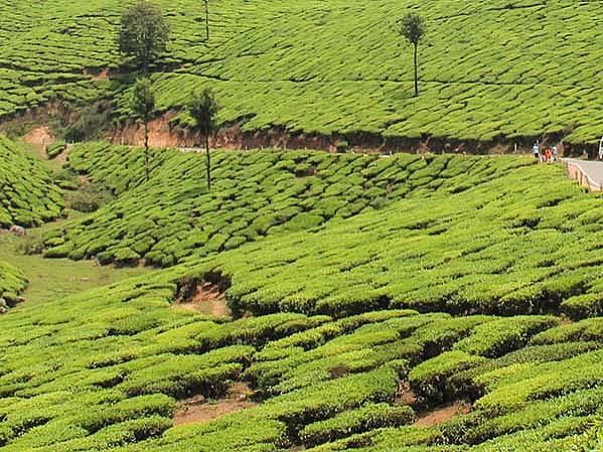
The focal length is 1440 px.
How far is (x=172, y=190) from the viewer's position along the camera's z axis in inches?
3034

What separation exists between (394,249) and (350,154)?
28.6 metres

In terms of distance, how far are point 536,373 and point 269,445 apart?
511 centimetres

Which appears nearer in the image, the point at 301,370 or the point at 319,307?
the point at 301,370

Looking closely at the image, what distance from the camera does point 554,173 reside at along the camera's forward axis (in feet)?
197

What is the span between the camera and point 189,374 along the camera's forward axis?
34377 mm

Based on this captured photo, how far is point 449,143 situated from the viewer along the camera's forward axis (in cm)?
7896

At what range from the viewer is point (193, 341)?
3893 centimetres

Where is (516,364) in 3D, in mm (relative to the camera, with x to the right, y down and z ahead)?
(4215, 2733, 27982)

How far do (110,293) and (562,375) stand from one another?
29961 millimetres

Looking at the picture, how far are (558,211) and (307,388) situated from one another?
62.4 ft

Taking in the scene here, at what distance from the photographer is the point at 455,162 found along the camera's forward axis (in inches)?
2718

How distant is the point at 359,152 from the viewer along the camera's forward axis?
257ft

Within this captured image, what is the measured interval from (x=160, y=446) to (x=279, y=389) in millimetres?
4711

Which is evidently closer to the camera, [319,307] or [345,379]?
[345,379]

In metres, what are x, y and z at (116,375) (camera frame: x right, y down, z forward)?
(-4.41, 3.63, 35.78)

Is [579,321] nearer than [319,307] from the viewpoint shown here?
Yes

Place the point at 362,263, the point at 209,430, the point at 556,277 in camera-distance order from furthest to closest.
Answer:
the point at 362,263 → the point at 556,277 → the point at 209,430

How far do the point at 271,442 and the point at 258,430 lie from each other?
628 millimetres

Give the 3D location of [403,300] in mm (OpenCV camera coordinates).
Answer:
(2709, 1986, 38351)

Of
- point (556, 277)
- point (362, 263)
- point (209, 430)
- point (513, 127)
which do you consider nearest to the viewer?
point (209, 430)

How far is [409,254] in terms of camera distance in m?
45.8

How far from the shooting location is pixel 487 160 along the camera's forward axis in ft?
223
